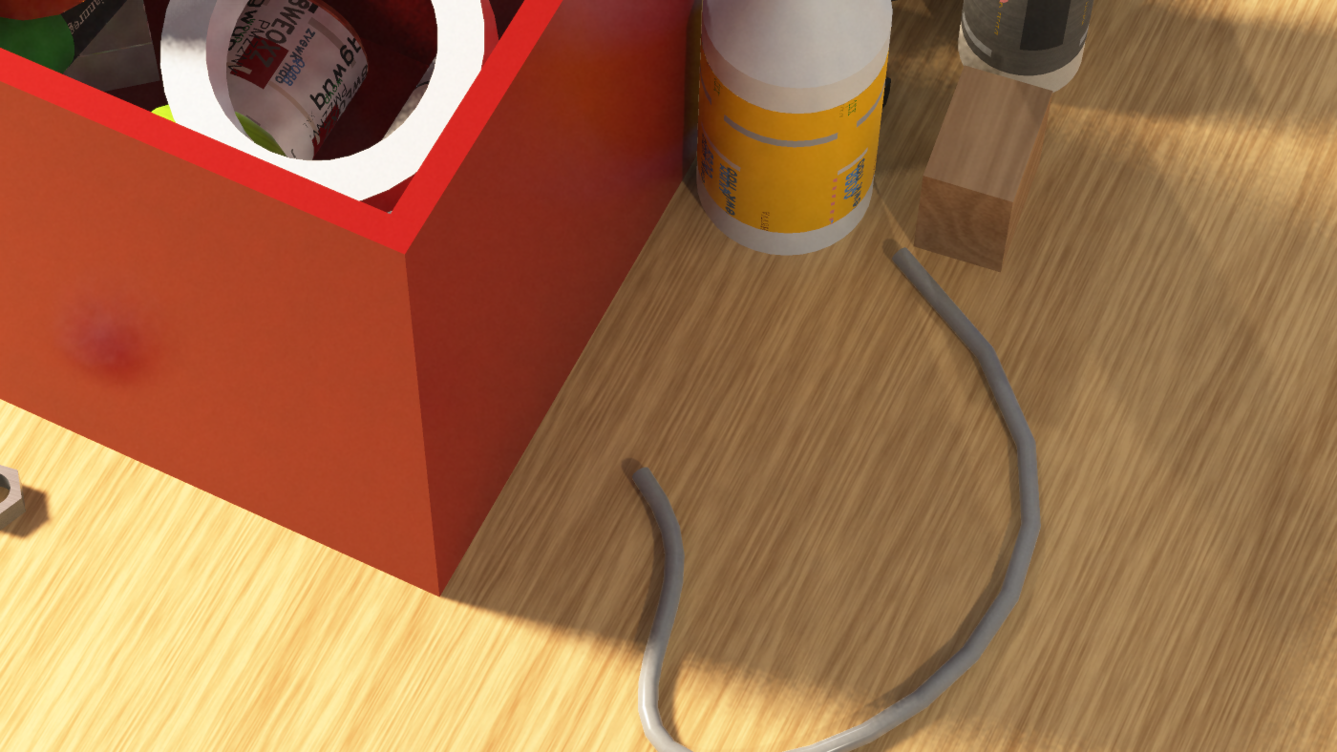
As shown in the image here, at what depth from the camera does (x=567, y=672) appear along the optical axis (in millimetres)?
1172

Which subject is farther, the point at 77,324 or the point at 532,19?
the point at 77,324

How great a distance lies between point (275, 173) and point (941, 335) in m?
0.315

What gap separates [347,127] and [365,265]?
10.75 inches

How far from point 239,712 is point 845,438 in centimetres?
23.0

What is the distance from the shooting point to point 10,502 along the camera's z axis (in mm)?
1190

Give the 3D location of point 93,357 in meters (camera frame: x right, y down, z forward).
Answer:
(-0.190, -0.006, 1.155)

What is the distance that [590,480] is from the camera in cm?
120.9

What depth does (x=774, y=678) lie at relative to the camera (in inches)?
46.15

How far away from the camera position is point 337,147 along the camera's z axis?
1.272 m

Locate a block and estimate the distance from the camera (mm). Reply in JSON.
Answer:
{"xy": [982, 168], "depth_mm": 1219}

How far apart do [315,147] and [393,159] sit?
145mm

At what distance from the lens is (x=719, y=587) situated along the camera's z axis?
3.900 ft

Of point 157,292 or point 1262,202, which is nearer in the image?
point 157,292

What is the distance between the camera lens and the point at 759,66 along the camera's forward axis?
1.163 metres

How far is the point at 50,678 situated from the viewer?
1.169 metres

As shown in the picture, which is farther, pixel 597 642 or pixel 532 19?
pixel 597 642

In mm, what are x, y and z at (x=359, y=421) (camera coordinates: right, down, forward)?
(-97, 14, 1100)
